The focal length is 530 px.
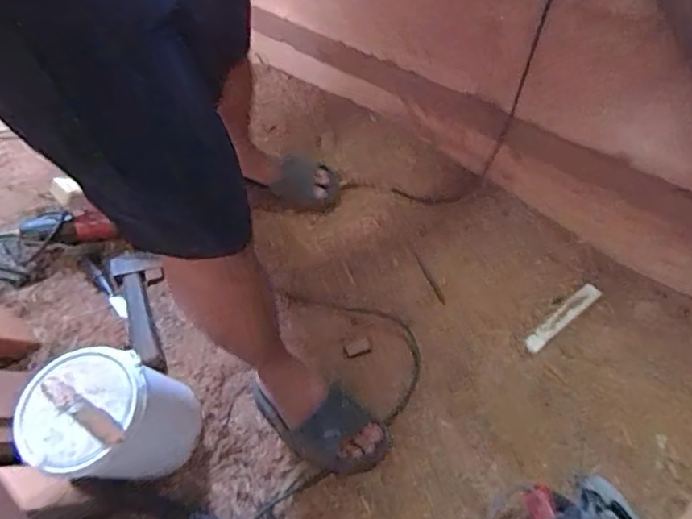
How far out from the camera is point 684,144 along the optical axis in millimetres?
766

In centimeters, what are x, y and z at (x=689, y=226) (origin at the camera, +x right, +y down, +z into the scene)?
(65.1, -6.3, 90.3)

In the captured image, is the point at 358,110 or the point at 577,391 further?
the point at 358,110

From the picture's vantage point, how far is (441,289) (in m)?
1.078

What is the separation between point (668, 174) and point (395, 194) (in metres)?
0.580

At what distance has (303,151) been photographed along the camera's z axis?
4.460ft

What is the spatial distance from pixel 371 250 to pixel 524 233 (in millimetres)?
334

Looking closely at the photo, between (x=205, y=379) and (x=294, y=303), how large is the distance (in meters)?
0.229

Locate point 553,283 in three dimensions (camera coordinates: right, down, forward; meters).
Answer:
(0.417, 0.048, 0.998)

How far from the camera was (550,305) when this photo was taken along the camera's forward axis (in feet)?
3.221

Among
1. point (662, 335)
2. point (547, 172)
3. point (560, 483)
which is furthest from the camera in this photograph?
point (547, 172)

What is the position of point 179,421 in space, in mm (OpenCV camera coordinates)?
(-263, 268, 915)

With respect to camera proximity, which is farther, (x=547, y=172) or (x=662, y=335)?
(x=547, y=172)

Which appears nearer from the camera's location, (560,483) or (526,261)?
(560,483)

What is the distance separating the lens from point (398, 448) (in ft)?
2.972

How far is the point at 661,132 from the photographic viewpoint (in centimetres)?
79.0

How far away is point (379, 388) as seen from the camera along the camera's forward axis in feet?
3.208

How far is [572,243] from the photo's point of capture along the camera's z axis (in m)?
1.017

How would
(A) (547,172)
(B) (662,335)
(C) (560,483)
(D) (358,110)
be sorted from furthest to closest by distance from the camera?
(D) (358,110) → (A) (547,172) → (B) (662,335) → (C) (560,483)

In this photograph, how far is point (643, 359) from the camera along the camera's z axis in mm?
894

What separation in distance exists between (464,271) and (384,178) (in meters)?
0.302

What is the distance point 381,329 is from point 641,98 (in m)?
0.620

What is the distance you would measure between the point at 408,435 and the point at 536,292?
0.377m
